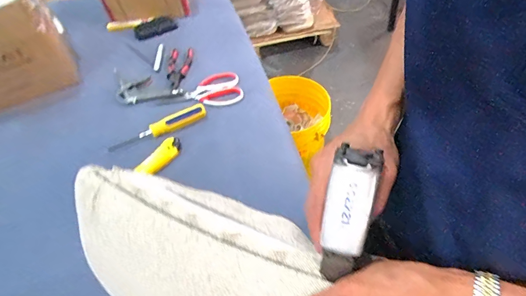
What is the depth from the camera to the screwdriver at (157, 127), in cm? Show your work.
Edge pixels: (108, 150), (205, 109)
Real size across the view ≈ 21.2 cm
Size in pixels = √((205 − 108)² + (150 − 109)²) = 105 px
Focal length ≈ 340 px
Distance = focal length × real size / size in pixels = 340 × 21.2 / 105 = 68.6 cm
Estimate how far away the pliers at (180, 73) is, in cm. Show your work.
Edge pixels: (187, 49), (178, 88)
Real size across the view ≈ 9.4 cm
Size in pixels = √((187 − 178)² + (88 − 49)²) = 40 px
Distance = focal length × real size / size in pixels = 340 × 9.4 / 40 = 79.9 cm
